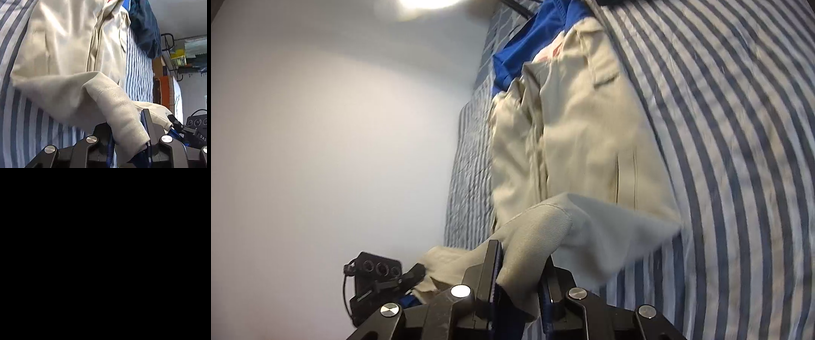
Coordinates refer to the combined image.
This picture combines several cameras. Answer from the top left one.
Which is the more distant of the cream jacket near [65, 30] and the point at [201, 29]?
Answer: I think the point at [201, 29].
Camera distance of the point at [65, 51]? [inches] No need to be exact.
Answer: 9 inches or so.
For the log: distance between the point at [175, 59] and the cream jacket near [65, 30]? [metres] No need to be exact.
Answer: Best guess: 2.60 metres.
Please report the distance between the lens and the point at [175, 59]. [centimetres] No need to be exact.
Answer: The depth is 235 centimetres.
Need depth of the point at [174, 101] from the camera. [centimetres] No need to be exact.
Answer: The camera is 177 centimetres from the point at [174, 101].
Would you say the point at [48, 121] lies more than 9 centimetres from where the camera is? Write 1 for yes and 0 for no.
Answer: 1
